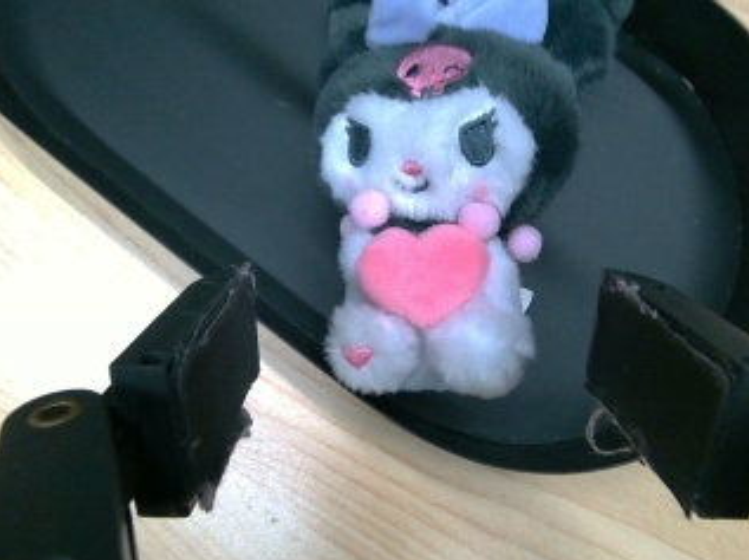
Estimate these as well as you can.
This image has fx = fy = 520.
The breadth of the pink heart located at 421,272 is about 2.8 centimetres.
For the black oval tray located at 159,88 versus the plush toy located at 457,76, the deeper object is the black oval tray.
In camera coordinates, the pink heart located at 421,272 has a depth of 12.0 centimetres.
